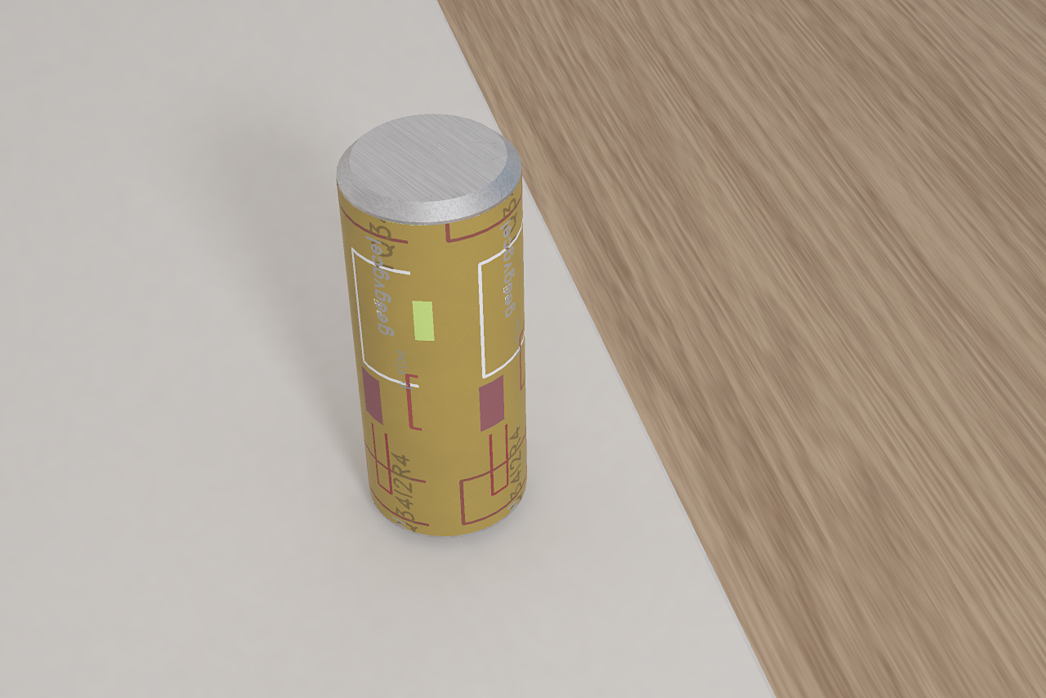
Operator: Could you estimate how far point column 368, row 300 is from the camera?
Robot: approx. 0.463 m
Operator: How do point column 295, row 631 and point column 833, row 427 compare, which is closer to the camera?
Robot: point column 295, row 631
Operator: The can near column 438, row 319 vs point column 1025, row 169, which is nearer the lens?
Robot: the can near column 438, row 319
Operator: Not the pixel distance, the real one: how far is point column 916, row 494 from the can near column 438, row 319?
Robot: approx. 1.032 m
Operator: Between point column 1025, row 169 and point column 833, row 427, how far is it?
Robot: approx. 0.502 m
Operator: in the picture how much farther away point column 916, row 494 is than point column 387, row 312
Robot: approx. 0.951 m
